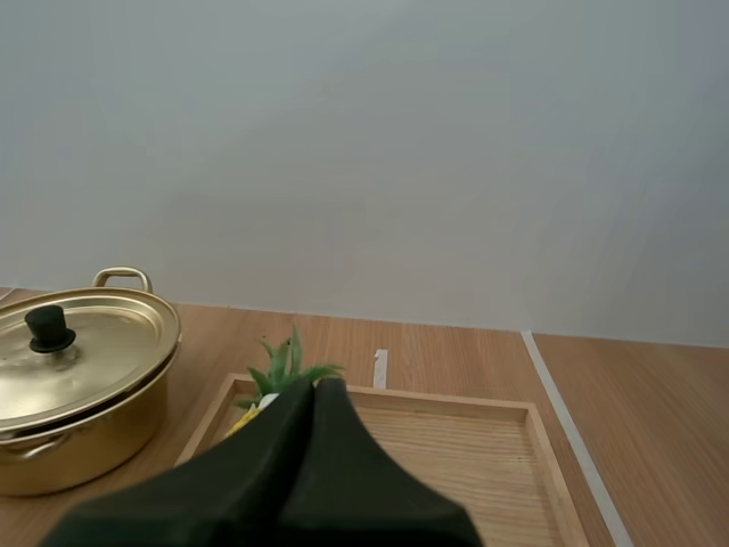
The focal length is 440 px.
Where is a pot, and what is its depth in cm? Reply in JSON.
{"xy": [87, 353], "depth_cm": 31.1}
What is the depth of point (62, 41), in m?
0.41
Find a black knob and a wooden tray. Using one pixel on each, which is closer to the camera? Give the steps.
Black knob: pixel (47, 321), depth ≈ 30.1 cm
Wooden tray: pixel (482, 450), depth ≈ 33.9 cm
Comparison: 30.1 < 33.9
Closer to the camera: black knob
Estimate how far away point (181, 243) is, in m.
0.50
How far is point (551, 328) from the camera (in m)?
0.52
